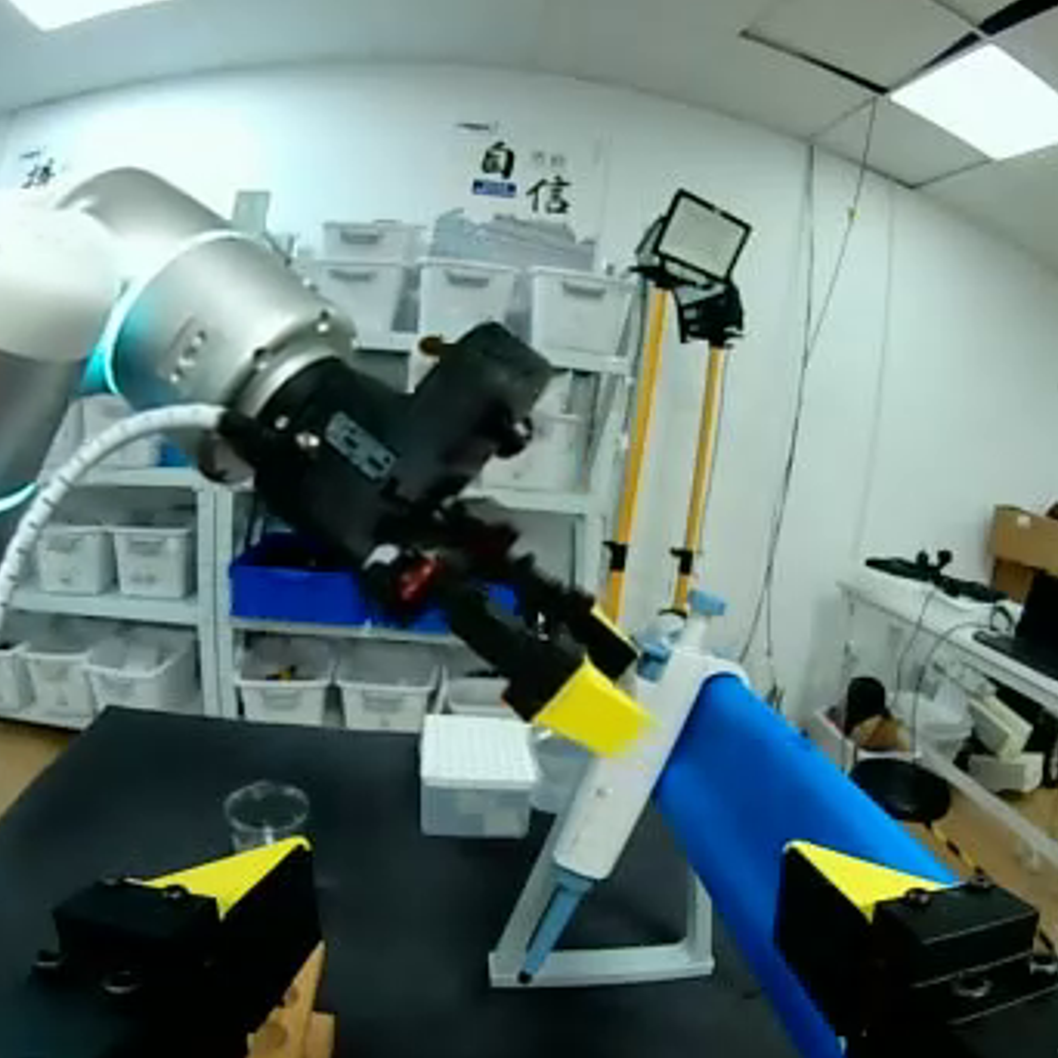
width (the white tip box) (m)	0.106
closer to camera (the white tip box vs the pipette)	pipette
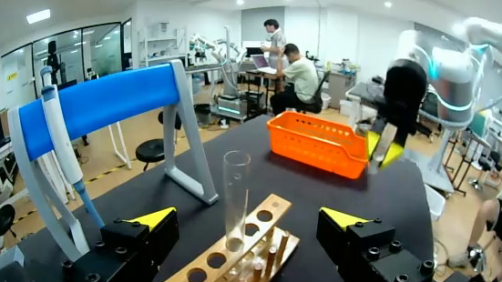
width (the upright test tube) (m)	0.019
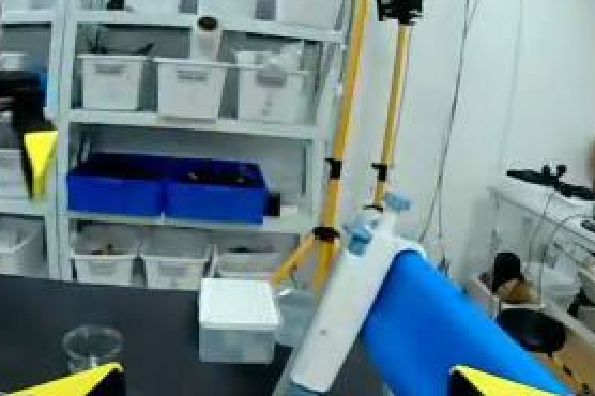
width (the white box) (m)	0.109
